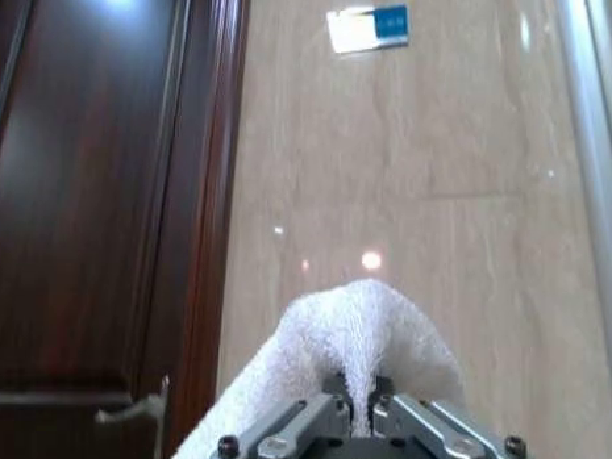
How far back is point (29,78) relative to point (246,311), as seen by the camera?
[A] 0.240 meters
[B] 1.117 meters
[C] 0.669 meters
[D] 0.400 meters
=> D
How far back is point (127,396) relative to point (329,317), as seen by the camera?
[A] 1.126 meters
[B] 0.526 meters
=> B
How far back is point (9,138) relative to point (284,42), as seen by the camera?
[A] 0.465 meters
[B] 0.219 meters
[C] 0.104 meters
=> B
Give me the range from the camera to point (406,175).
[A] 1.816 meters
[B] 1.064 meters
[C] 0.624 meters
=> C
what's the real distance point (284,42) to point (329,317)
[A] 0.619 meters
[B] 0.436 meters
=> A
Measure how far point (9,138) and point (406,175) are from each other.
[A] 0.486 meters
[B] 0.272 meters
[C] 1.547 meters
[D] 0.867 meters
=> D
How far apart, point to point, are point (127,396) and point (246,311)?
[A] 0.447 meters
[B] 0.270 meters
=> B
